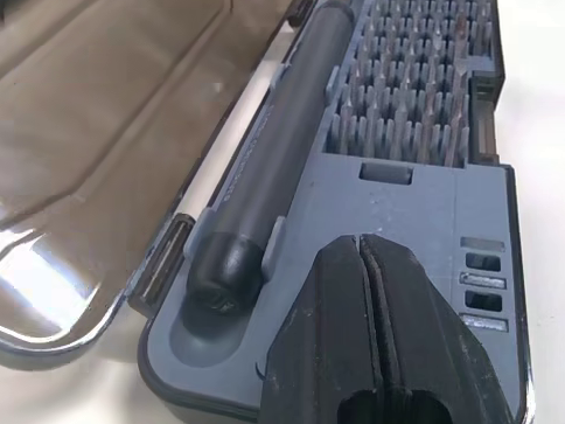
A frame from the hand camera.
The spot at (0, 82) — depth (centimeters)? Roughly 13.7cm.
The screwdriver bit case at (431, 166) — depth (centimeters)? Roughly 12.9cm.
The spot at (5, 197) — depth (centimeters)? Roughly 12.0cm.
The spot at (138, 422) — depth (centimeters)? Roughly 10.3cm.
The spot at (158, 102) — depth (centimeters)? Roughly 15.8cm.
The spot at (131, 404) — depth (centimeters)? Roughly 10.5cm.
